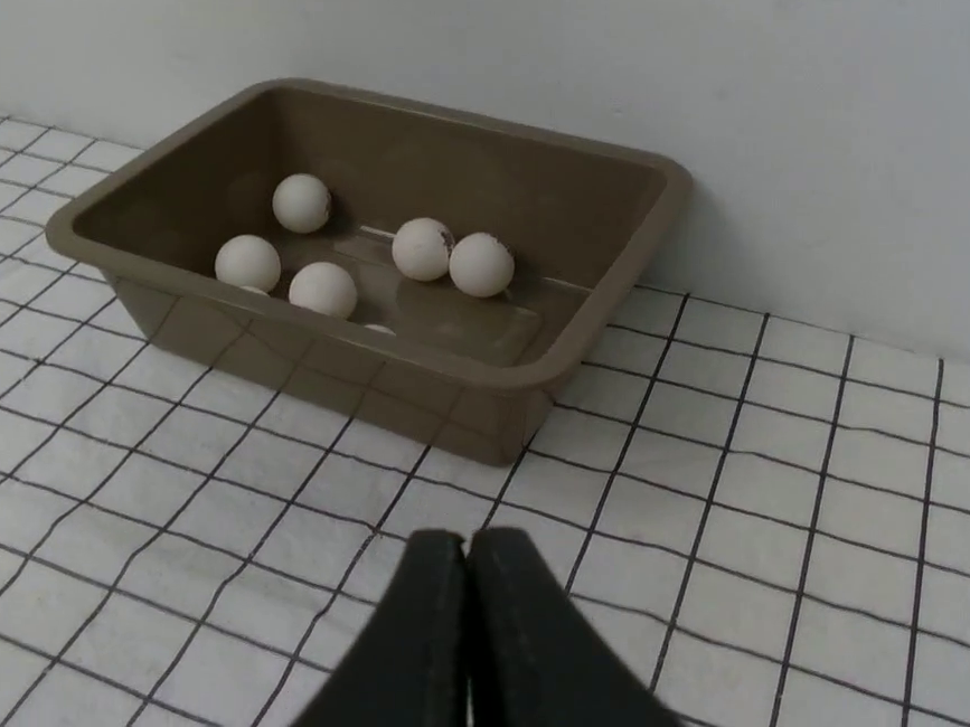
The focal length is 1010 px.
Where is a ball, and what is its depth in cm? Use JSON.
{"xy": [480, 264], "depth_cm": 62.7}
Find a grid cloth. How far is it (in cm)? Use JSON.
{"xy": [41, 529], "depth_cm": 51.0}
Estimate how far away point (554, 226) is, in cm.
63.7
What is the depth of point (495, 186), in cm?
64.5
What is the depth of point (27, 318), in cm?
65.6
